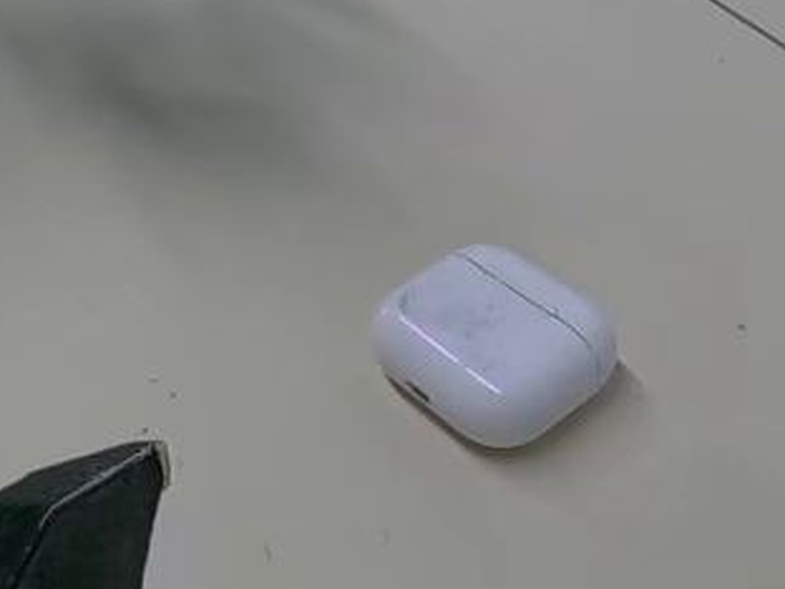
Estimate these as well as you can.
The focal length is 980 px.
How broad is the case? Tell me briefly. The breadth of the case is about 4.9 cm.
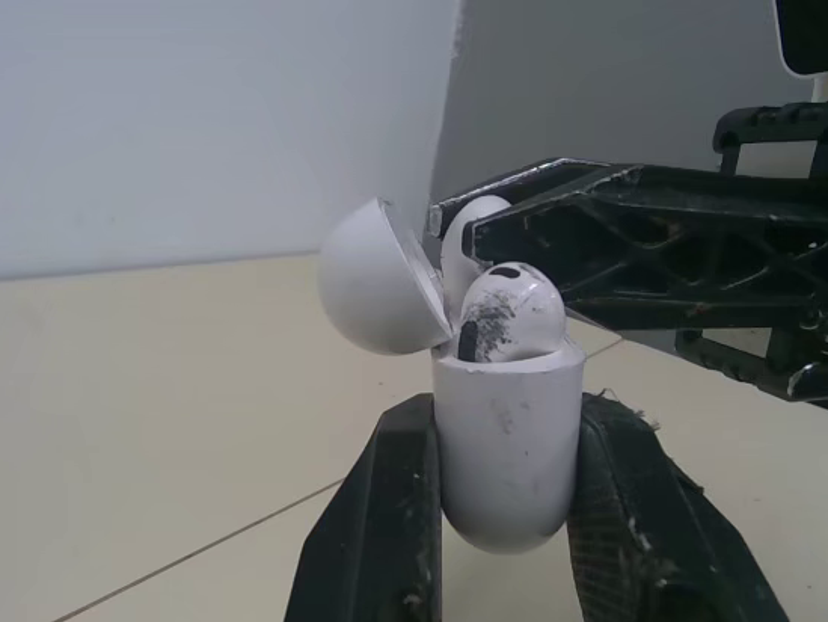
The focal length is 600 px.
How broad is the lid? Tell me briefly. The breadth of the lid is about 1.5 cm.
